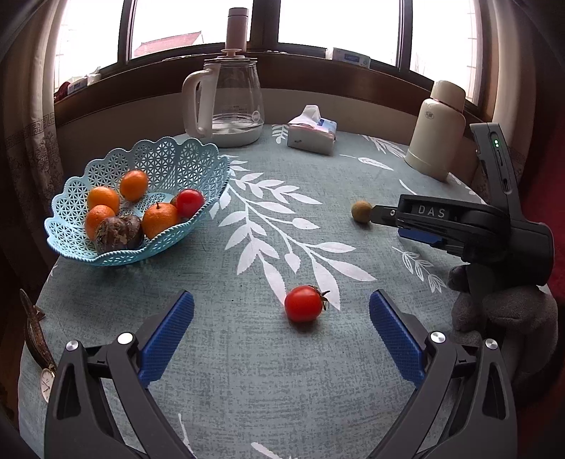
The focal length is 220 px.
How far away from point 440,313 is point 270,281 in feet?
0.548

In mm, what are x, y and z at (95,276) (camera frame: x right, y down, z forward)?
(-172, 43, 144)

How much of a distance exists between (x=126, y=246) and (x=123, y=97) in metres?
0.671

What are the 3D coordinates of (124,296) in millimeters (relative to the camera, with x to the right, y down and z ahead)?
(-130, 54, 140)

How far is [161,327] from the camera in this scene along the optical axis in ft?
0.238

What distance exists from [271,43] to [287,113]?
0.979 ft

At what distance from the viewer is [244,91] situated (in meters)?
0.375

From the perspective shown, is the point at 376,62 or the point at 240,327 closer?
the point at 240,327

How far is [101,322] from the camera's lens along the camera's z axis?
115mm

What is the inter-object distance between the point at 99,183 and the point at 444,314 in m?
0.428

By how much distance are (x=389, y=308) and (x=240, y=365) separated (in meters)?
0.097

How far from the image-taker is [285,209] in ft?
0.848

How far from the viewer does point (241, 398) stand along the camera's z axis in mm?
102

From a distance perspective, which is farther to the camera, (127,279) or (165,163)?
(165,163)

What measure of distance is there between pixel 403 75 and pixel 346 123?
1.225ft

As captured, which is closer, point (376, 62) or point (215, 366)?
point (215, 366)

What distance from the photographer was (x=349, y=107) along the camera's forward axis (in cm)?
59.4

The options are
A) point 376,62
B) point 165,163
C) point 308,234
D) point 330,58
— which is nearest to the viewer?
point 308,234

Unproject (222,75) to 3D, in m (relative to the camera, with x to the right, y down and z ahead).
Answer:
(-0.112, -0.289, 0.327)

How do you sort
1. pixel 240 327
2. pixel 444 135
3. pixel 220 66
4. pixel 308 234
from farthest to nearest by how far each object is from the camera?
pixel 444 135 > pixel 220 66 > pixel 308 234 > pixel 240 327

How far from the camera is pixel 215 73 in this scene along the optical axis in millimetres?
314

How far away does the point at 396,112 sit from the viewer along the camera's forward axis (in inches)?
23.78

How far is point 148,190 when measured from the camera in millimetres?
253
